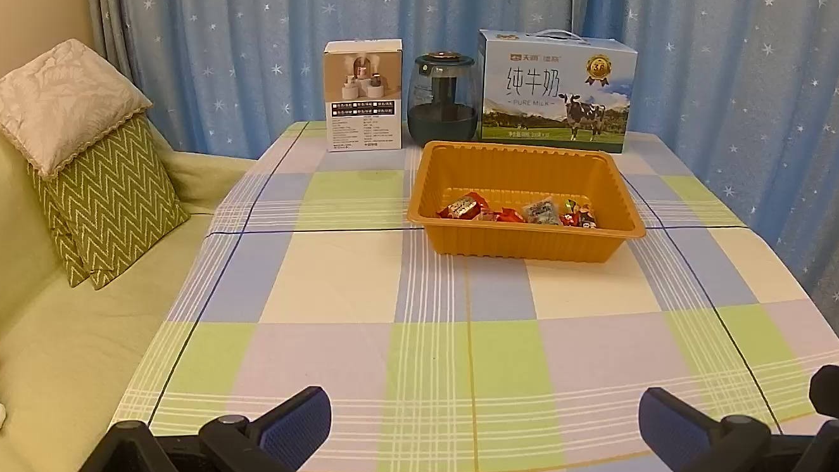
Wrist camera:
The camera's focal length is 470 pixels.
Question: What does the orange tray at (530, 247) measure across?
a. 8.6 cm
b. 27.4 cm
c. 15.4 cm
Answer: b

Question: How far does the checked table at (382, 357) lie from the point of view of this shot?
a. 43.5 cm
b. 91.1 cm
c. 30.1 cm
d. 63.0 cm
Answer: a

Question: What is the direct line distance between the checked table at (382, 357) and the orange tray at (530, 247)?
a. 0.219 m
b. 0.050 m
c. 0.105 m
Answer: a

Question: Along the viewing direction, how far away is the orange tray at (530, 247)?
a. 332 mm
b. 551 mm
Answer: b

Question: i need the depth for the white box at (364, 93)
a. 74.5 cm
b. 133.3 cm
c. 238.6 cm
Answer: a

